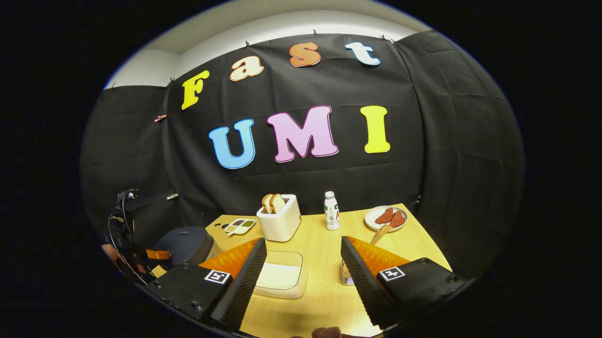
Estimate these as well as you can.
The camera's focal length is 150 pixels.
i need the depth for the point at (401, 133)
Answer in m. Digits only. 0.719
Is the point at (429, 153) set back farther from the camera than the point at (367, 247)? yes
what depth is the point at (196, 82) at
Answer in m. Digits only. 0.699
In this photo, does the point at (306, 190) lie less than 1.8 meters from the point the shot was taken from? yes
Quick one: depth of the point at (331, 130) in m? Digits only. 0.771
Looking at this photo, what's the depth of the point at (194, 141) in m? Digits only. 0.819
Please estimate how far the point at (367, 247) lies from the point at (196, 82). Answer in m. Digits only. 1.323
